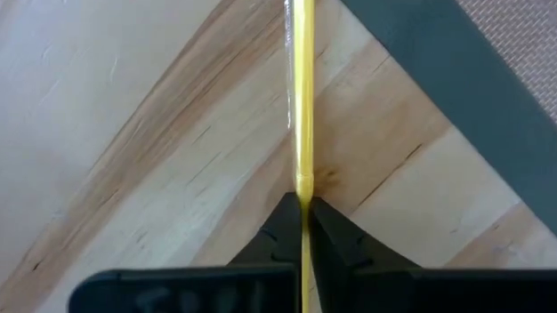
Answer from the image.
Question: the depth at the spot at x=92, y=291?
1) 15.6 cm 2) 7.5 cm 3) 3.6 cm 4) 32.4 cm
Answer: 3)

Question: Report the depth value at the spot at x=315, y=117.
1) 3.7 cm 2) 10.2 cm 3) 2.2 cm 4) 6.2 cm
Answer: 2)

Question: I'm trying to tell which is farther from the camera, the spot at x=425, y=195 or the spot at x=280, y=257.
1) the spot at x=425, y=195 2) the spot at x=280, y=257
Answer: 1)

